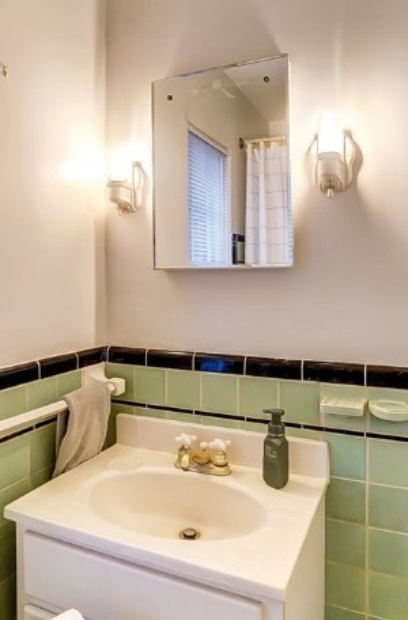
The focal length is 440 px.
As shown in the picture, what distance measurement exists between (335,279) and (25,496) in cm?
104

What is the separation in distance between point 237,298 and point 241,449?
47cm

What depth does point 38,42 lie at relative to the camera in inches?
48.3

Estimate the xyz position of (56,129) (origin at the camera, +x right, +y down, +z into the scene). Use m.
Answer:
(-0.47, -0.58, 1.31)

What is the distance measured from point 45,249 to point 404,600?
142cm

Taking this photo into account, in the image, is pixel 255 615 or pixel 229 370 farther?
pixel 229 370

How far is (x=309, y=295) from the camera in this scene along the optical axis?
52.1 inches

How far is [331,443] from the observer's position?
132 cm

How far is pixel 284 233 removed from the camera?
1.31 meters

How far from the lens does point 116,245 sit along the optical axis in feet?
5.09

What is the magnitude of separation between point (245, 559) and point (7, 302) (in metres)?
0.86

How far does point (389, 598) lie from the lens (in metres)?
1.30

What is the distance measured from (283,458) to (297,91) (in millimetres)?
1075

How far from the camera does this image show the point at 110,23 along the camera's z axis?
150 centimetres

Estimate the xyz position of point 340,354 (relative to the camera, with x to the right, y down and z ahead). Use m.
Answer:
(0.40, 0.12, 1.30)

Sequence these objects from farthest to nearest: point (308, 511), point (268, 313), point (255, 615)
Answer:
point (268, 313) > point (308, 511) > point (255, 615)

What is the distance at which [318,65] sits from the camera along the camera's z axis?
1.25 metres

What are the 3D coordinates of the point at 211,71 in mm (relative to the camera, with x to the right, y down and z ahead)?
(24, -785, 1356)

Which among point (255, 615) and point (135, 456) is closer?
point (255, 615)

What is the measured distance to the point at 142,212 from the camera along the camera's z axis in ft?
4.93

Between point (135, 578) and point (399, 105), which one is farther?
point (399, 105)

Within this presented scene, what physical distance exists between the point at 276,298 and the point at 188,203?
0.43 metres

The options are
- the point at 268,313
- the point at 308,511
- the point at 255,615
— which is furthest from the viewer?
the point at 268,313
